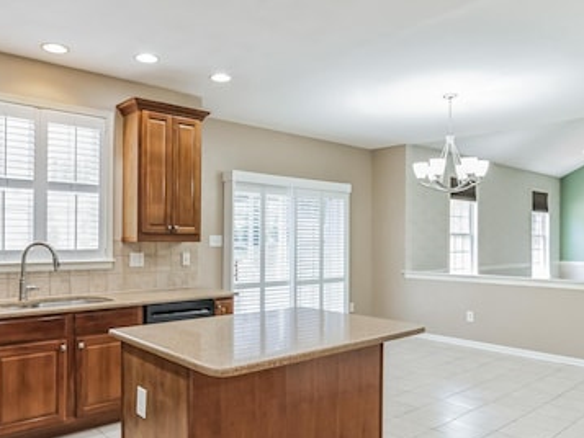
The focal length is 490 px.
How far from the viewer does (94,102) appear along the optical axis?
398 cm

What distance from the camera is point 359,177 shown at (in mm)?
7060

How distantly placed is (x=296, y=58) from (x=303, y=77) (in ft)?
1.44

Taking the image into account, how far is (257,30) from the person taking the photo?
127 inches

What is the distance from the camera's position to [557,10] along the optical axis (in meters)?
2.99

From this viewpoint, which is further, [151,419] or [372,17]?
[372,17]

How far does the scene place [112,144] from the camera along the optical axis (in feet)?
13.2

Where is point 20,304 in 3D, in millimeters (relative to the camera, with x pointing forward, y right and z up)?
(3306, -1878, -596)

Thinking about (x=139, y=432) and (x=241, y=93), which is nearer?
(x=139, y=432)

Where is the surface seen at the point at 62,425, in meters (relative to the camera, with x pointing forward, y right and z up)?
(3.17, -1.54, -1.39)

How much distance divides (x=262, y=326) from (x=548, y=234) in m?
10.2

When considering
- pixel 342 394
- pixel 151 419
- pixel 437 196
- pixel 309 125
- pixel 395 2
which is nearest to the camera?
pixel 151 419

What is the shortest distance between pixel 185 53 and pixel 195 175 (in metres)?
1.06

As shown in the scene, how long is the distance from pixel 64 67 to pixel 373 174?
4.54 metres

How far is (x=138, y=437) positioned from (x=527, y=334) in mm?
4918

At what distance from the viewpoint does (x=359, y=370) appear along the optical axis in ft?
8.15

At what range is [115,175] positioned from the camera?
159 inches

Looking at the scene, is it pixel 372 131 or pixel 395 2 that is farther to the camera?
pixel 372 131

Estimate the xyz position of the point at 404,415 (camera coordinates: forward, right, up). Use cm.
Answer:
(371, 85, -150)

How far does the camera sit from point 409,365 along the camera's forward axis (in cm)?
525

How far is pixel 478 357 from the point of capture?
563 cm

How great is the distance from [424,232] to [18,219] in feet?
17.2

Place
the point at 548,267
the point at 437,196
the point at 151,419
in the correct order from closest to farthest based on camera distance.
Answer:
1. the point at 151,419
2. the point at 437,196
3. the point at 548,267
